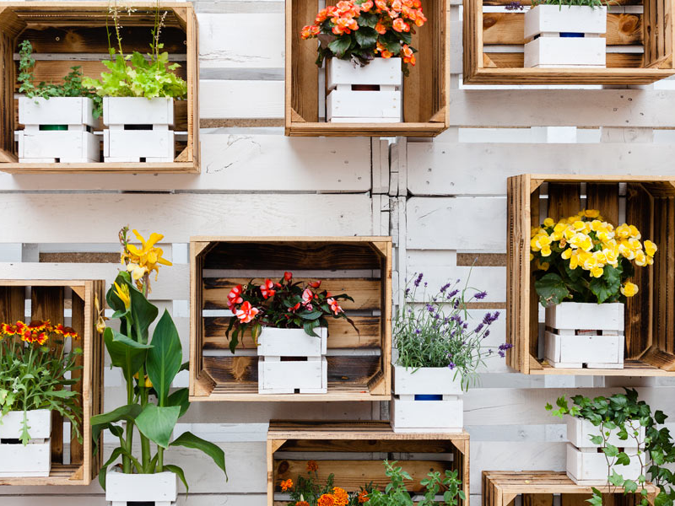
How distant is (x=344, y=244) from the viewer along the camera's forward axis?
2289 mm

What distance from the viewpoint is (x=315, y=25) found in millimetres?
2099

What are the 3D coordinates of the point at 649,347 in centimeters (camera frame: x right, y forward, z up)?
(103, 229, -31)

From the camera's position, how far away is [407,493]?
225 centimetres

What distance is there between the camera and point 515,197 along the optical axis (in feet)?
7.22

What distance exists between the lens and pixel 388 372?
2064 millimetres

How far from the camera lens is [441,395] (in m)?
2.09

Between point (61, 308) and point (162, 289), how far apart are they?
33 cm

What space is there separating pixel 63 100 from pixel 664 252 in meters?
1.92

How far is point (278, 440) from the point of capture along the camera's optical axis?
6.76 feet

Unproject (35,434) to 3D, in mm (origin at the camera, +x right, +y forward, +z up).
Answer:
(-886, 2065, -533)

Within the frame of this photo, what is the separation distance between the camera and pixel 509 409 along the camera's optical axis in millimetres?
2351

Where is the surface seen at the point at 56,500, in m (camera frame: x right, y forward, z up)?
(-0.92, 2.32, -0.81)

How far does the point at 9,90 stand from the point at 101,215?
19.0 inches

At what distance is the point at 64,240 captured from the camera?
2308mm

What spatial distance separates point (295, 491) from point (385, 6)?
1.54 metres

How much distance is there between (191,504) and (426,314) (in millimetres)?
1010

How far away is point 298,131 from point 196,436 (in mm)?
1005
